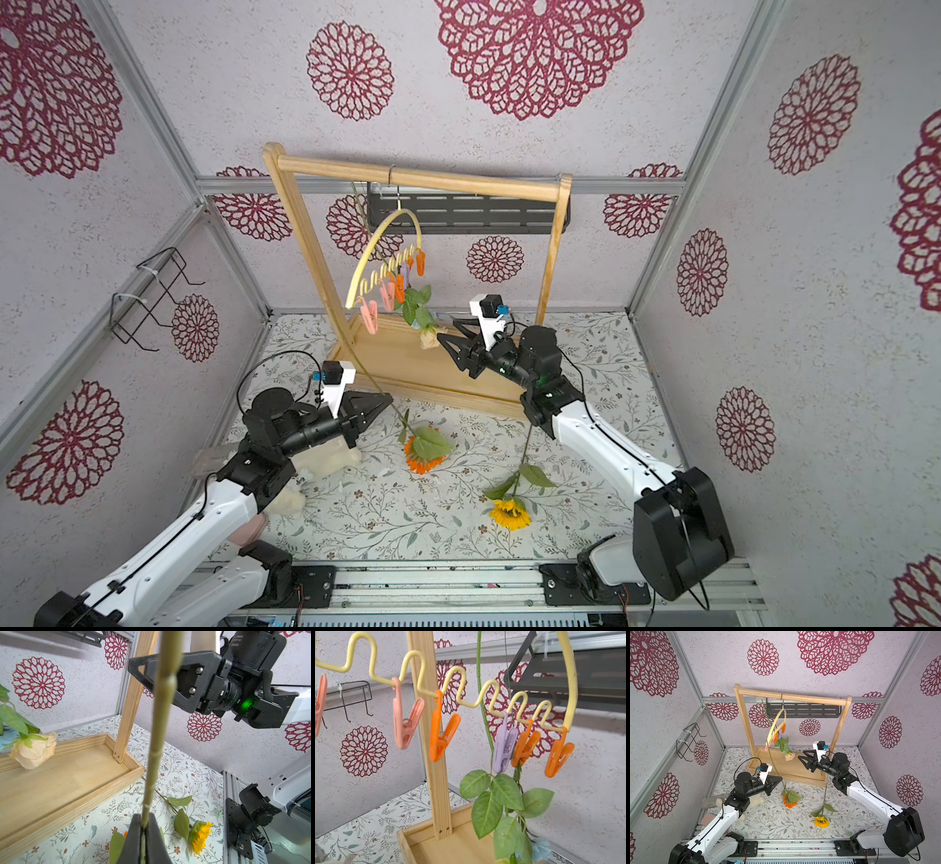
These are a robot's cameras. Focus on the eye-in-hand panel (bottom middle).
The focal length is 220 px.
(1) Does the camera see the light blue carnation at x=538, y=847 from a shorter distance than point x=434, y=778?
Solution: yes
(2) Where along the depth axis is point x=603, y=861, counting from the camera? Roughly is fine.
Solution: Estimated at 53 centimeters.
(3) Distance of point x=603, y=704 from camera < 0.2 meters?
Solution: no
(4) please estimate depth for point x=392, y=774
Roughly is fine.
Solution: 79 centimeters from the camera.
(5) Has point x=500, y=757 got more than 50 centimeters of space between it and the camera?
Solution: no
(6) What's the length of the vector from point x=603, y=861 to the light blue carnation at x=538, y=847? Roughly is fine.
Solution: I get 29 centimeters.
